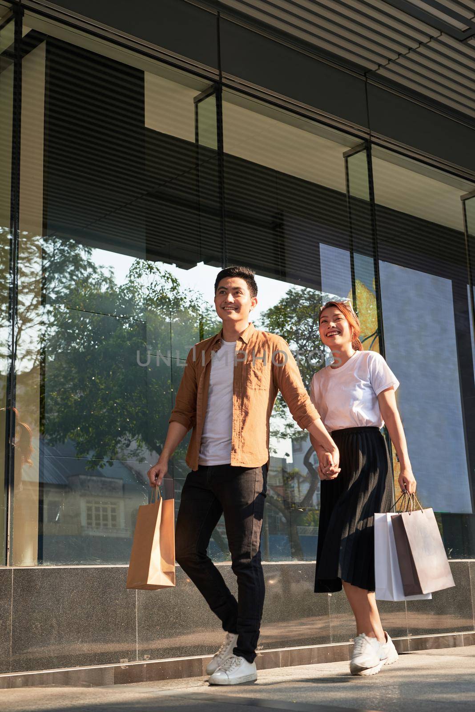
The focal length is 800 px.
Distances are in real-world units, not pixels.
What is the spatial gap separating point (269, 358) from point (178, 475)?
66.6 inches

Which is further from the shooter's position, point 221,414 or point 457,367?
point 457,367

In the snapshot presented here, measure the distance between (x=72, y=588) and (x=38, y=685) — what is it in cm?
53

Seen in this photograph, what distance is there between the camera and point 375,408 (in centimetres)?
406

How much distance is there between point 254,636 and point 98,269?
8.79 feet

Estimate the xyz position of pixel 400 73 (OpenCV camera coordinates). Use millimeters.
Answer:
(1504, -2614, 7379)

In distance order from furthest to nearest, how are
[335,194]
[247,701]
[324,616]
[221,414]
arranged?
1. [335,194]
2. [324,616]
3. [221,414]
4. [247,701]

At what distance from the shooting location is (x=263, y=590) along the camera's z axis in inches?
144

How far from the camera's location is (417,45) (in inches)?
273

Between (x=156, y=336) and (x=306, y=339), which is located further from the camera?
(x=306, y=339)

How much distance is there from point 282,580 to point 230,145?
336cm

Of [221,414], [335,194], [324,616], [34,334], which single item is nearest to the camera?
[221,414]

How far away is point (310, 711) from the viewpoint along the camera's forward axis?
8.80 feet

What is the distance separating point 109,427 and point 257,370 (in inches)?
60.8

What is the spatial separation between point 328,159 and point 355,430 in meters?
3.80

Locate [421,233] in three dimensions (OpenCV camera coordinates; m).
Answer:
(1.81, -1.21, 7.86)

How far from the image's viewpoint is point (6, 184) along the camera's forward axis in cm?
493

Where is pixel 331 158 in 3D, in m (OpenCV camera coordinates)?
(0.84, -1.77, 7.16)

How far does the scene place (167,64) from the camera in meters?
6.08

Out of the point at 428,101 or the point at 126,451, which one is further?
the point at 428,101

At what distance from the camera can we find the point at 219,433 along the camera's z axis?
12.5ft

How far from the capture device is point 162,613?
15.6ft

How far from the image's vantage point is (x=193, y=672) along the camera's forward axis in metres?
4.75
